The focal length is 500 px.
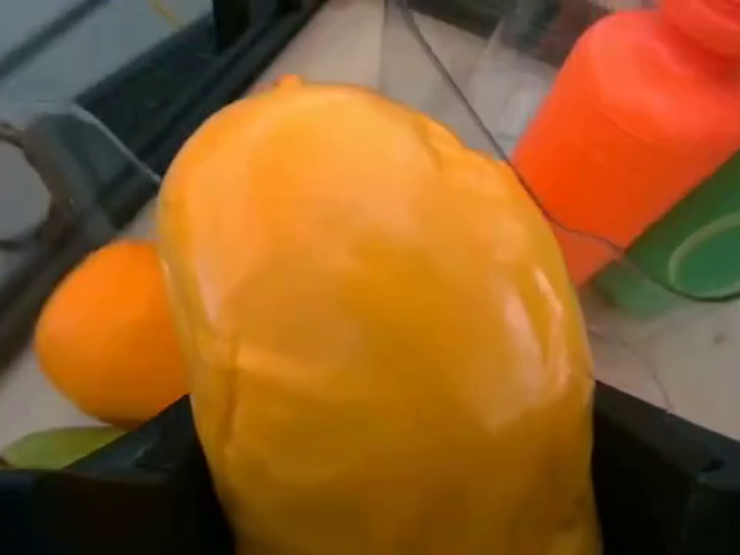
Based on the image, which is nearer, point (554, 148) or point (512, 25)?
point (554, 148)

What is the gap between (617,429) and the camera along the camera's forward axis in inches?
2.90

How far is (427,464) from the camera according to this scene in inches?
2.54

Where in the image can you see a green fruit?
(53, 447)

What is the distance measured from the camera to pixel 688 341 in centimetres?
26.9

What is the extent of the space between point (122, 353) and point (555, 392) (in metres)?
0.120

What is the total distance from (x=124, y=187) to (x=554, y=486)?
0.243 meters

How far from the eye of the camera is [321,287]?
65 mm

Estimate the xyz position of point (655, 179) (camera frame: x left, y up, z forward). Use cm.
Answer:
(-10.5, 3.6, 18.7)

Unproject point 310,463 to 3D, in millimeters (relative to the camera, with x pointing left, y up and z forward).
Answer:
(8, -24, 64)

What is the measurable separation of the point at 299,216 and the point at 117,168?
0.219m

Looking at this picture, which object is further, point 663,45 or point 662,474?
point 663,45

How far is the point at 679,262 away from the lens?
245 millimetres

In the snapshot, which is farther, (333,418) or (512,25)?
(512,25)

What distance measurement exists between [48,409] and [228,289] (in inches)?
7.52

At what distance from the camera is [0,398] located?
0.204 m

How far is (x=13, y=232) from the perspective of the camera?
19.9 centimetres

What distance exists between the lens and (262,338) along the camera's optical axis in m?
0.064
